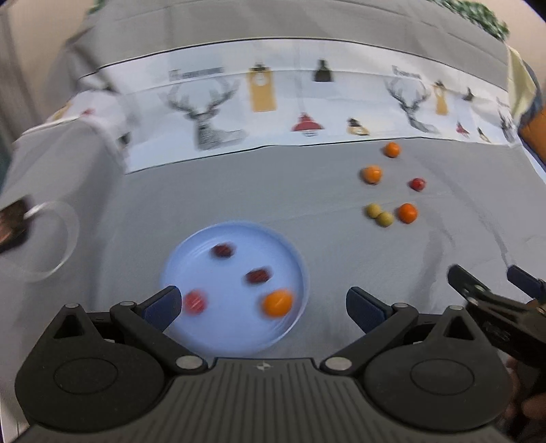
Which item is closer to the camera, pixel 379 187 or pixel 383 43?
pixel 379 187

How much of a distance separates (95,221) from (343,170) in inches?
19.31

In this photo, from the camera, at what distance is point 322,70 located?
1.841 feet

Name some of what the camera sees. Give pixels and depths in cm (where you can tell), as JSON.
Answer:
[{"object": "orange fruit", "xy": [278, 303], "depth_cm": 30.9}, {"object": "clear glass", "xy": [44, 234]}, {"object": "light blue plate", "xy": [204, 327], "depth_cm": 30.7}]

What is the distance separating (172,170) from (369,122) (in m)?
0.525

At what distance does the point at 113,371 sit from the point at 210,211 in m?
0.398

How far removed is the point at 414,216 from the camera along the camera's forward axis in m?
0.413

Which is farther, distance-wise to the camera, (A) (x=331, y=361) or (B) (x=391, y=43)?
(B) (x=391, y=43)

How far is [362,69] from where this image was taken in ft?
1.857

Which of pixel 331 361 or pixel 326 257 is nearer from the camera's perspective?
pixel 331 361

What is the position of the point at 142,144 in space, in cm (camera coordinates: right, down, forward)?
(-30.0, -20.2, 54.3)

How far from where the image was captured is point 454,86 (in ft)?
1.967

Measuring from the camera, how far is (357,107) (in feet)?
2.033

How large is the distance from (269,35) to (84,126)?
47.1cm

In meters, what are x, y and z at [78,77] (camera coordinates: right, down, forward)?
(-0.499, -0.401, 0.448)

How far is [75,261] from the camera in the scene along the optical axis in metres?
0.281

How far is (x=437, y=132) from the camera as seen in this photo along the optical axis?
24.84 inches

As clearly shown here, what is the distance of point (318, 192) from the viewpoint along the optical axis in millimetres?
468
